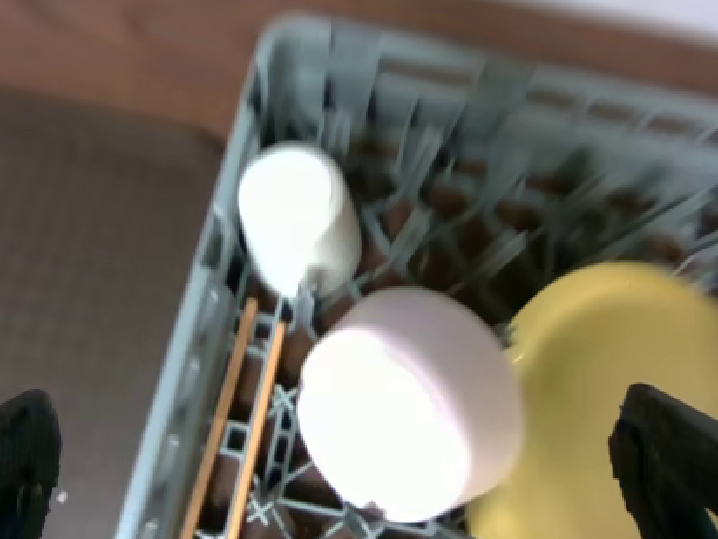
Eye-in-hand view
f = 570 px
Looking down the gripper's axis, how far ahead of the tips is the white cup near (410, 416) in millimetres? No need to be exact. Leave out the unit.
128
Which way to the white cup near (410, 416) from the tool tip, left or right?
right
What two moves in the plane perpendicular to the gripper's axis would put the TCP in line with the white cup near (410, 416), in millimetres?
right by 38, down by 112
